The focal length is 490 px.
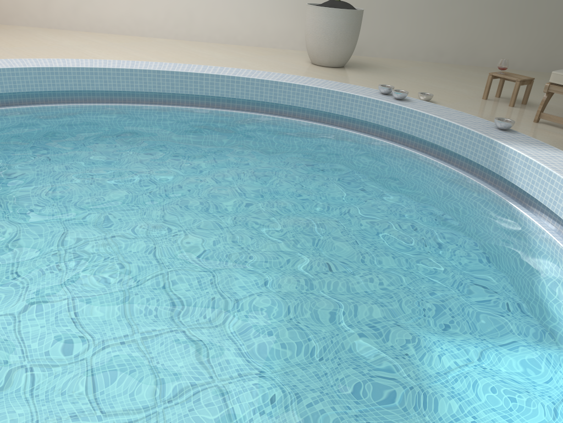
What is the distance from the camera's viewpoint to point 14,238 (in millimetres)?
2303

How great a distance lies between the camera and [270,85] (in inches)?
174

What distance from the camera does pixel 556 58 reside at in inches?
265

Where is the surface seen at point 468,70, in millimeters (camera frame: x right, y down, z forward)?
(2456, -1850, 6397)

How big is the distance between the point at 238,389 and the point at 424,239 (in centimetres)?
146

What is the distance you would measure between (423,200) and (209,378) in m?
1.97

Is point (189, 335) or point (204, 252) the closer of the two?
point (189, 335)

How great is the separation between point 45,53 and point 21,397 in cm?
440

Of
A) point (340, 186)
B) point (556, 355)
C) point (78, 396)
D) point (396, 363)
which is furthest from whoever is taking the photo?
point (340, 186)

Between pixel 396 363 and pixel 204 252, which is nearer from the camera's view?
pixel 396 363

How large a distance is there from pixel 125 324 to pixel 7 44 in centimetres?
466

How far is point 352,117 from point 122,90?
208 cm

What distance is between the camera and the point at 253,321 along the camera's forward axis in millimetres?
1920

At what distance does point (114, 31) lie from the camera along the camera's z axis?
650cm

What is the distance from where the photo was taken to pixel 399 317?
6.63 ft

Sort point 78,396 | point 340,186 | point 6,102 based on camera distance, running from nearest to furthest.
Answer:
point 78,396 → point 340,186 → point 6,102

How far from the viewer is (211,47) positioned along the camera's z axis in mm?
6265

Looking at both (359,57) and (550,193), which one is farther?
(359,57)

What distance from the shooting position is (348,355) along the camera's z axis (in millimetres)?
1794

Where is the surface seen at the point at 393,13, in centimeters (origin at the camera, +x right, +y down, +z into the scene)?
(149, -261, 645)

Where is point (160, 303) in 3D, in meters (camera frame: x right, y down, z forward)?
(-0.49, 0.37, 1.97)

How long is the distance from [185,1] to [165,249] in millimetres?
5006

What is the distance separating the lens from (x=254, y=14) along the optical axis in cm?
643
